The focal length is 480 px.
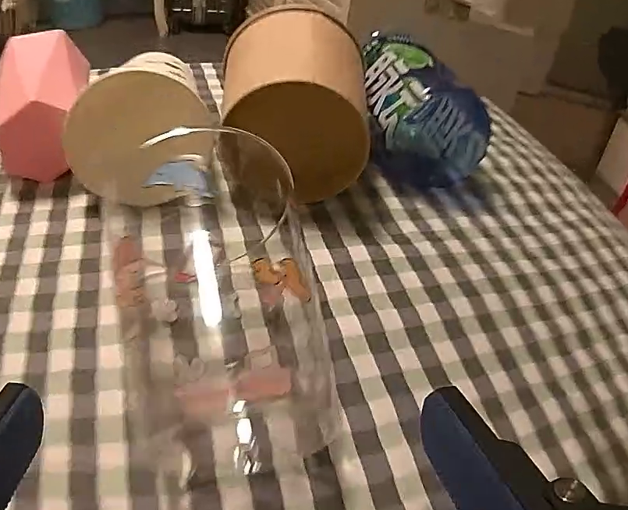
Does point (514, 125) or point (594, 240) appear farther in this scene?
point (514, 125)

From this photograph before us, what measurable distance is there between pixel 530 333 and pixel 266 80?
0.17 metres

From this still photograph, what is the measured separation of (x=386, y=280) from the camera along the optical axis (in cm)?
21.6

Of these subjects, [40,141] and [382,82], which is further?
[382,82]

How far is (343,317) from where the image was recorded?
7.70 inches

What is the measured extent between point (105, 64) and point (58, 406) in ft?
5.95

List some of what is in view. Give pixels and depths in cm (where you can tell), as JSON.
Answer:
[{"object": "pink faceted cup", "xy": [39, 112], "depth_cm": 20.1}, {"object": "blue plastic package", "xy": [429, 120], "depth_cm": 25.0}, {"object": "white paper cup", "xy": [136, 139]}, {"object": "brown paper tub", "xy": [300, 104], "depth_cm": 20.8}, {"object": "clear glass cup", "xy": [226, 315]}]

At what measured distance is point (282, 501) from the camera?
0.13 m

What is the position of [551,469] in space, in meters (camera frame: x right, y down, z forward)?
(0.094, 0.080, 0.155)

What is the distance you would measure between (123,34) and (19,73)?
2.03 metres

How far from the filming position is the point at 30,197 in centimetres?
21.8

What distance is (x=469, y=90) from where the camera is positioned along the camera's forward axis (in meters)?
0.26

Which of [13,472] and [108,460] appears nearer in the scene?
[13,472]

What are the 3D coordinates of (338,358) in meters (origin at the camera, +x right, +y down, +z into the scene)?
(0.010, 0.039, 0.179)

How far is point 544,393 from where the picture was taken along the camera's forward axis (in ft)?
0.60

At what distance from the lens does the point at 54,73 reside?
8.61 inches

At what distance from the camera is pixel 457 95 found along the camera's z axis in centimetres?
24.9

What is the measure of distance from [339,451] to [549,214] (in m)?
0.22
